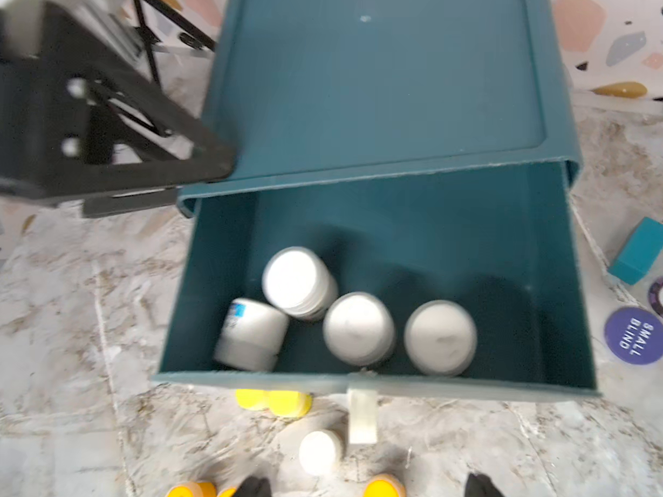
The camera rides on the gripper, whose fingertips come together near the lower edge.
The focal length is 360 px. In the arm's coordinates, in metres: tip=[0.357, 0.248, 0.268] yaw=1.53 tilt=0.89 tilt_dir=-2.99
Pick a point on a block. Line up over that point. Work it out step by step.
Block: at (638, 249)
Where the gripper would land: (433, 466)
Offset right in the image ≈ 0.191 m
Offset up in the image ≈ 0.166 m
Image right, in the arm's axes = (cos(yaw), sin(yaw)) = (cos(1.53), sin(1.53)) = (0.041, 0.999)
Image up, in the arm's axes = (-sin(yaw), cos(yaw)) = (-0.999, 0.041)
Move = offset right · image right + offset up · image up = 0.191 · (0.041, 0.999) + 0.166 · (-0.999, 0.041) = (-0.158, 0.198) m
New position = tip + move = (0.357, 0.248) + (-0.158, 0.198) = (0.199, 0.446) m
Length of the move = √((-0.158)² + 0.198²) = 0.253 m
Lined up to begin with (within 0.02 m)? 0.253 ≥ 0.02, so no
